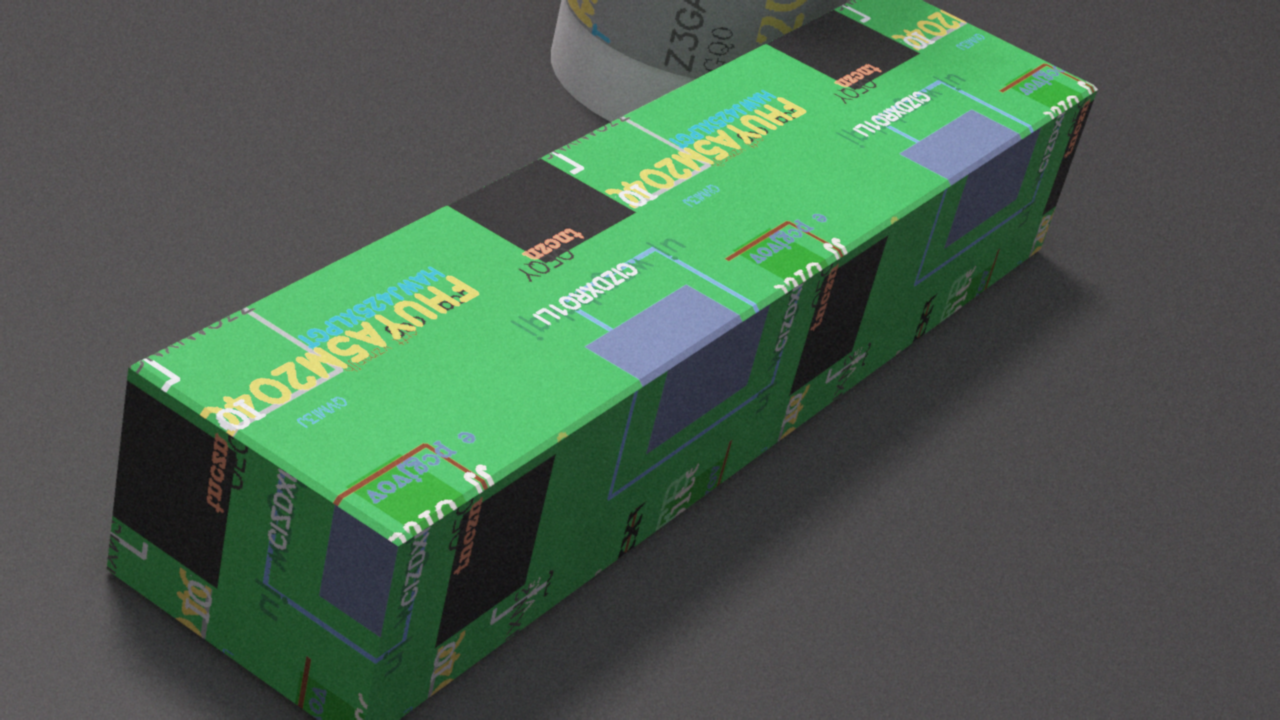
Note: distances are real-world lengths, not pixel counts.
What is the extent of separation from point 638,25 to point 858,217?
9.1 cm

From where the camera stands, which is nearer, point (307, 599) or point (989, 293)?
point (307, 599)

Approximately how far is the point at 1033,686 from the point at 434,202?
0.477ft

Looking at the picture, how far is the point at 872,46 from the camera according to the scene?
1.467 ft

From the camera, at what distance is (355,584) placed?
31.5 cm

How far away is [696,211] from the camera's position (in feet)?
1.27

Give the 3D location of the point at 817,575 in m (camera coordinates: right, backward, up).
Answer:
(0.027, -0.379, -0.033)

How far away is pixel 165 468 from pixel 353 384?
0.090ft

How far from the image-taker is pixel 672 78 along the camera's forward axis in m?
0.47

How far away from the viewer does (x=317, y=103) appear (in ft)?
1.52

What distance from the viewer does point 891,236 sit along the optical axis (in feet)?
1.31

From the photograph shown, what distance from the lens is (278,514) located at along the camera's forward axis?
1.045 ft

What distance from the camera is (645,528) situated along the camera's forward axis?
1.226 ft

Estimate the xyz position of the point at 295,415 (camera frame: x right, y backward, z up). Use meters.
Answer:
(-0.045, -0.323, -0.007)

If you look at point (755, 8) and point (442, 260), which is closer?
point (442, 260)

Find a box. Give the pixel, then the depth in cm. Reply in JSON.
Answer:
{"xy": [576, 352], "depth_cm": 34.8}

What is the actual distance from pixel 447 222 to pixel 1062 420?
12.3 centimetres

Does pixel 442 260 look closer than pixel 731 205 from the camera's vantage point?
Yes
